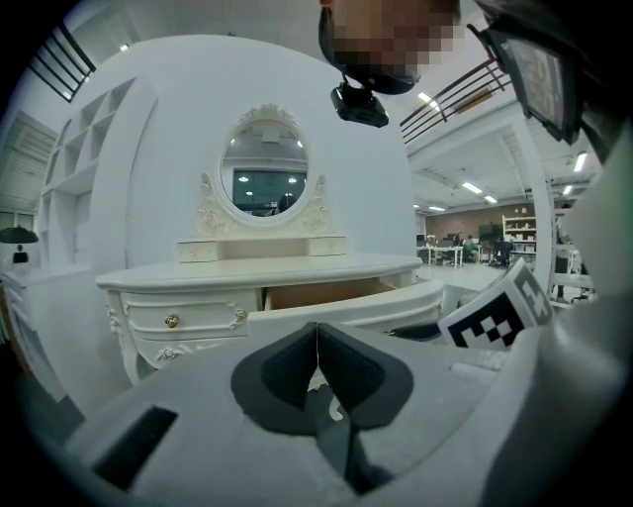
- How much farther from the camera is point 335,171 than point 259,350? Report lengths in cm. Leave out the unit.
= 70.9
- How much farther from the camera is point 372,204 than point 273,293? Report lengths in cm. Leave out the unit.
= 52.5
- What's the camera's distance to point 303,293? Report lengths in cm. Leave out the unit.
= 35.1
